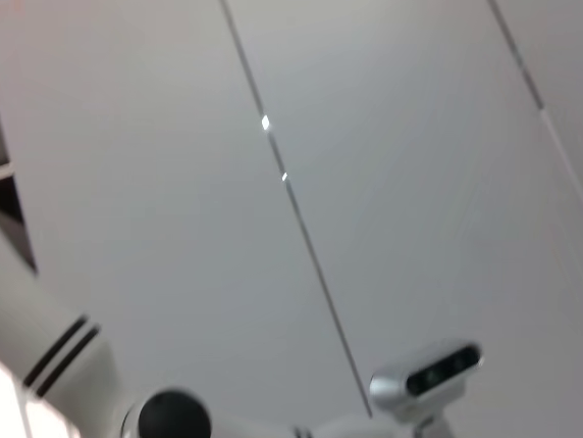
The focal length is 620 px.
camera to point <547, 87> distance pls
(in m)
0.953
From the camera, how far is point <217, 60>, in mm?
983
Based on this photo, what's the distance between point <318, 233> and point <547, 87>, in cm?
41.8
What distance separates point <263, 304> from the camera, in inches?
35.0
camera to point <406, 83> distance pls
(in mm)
969
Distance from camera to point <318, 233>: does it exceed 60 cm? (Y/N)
Y
